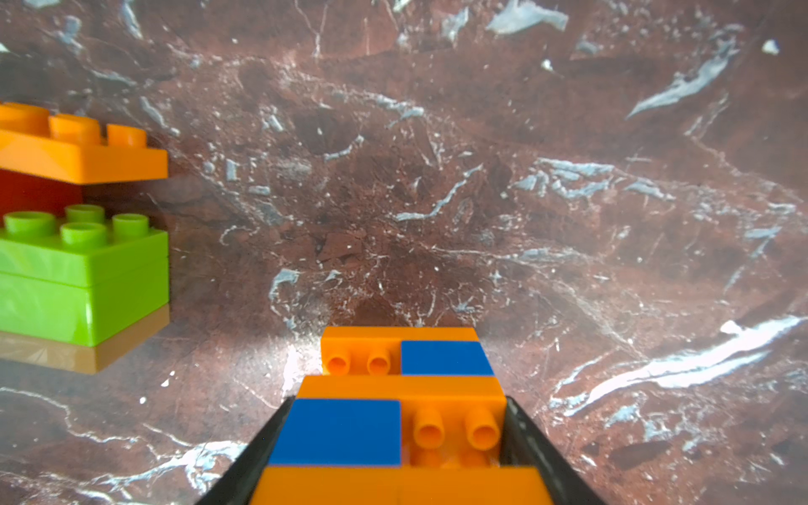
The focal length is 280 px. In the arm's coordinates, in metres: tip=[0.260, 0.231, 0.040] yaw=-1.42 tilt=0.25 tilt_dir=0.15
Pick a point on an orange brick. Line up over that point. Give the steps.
Orange brick: pixel (360, 349)
Where the gripper would land: (398, 410)
Offset right in the image ≈ -0.016 m
Offset up in the image ≈ 0.009 m
Image right, in the arm's axes = (cos(yaw), sin(yaw)) = (cos(-1.42), sin(-1.42)) = (0.150, -0.989)
Image up, in the arm's axes = (-sin(yaw), cos(yaw)) = (0.989, 0.150)
Move = offset right × image right + offset up × image up = -0.016 × (0.150, -0.989) + 0.009 × (0.989, 0.150) = (0.007, 0.017) m
Target = tip + move = (0.260, 0.231) + (0.007, 0.017) = (0.267, 0.248) m
Length of the move = √(0.007² + 0.017²) = 0.018 m
Lined up before moving (within 0.02 m)? 0.018 < 0.02, so yes
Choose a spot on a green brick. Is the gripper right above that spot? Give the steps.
Green brick: pixel (80, 251)
Where the gripper would land: (398, 410)
Offset right in the image ≈ -0.094 m
Offset up in the image ≈ 0.051 m
Image right, in the arm's axes = (cos(yaw), sin(yaw)) = (cos(-1.42), sin(-1.42)) = (0.150, -0.989)
Image up, in the arm's axes = (-sin(yaw), cos(yaw)) = (0.989, 0.150)
Move = offset right × image right + offset up × image up = -0.094 × (0.150, -0.989) + 0.051 × (0.989, 0.150) = (0.036, 0.101) m
Target = tip + move = (0.260, 0.231) + (0.036, 0.101) = (0.296, 0.332) m
Length of the move = √(0.036² + 0.101²) = 0.107 m
Lined up (within 0.02 m)? 0.107 ≥ 0.02, so no
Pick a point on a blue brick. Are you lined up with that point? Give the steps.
Blue brick: pixel (335, 432)
Where the gripper would land: (398, 410)
Offset right in the image ≈ -0.017 m
Offset up in the image ≈ 0.011 m, ignoring height (the point only appears below the landing spot because of the viewpoint)
Image right, in the arm's axes = (cos(yaw), sin(yaw)) = (cos(-1.42), sin(-1.42)) = (0.150, -0.989)
Image up, in the arm's axes = (-sin(yaw), cos(yaw)) = (0.989, 0.150)
Move = offset right × image right + offset up × image up = -0.017 × (0.150, -0.989) + 0.011 × (0.989, 0.150) = (0.008, 0.018) m
Target = tip + move = (0.260, 0.231) + (0.008, 0.018) = (0.268, 0.249) m
Length of the move = √(0.008² + 0.018²) = 0.01970 m
Lined up (within 0.02 m)? 0.01970 < 0.02, so yes
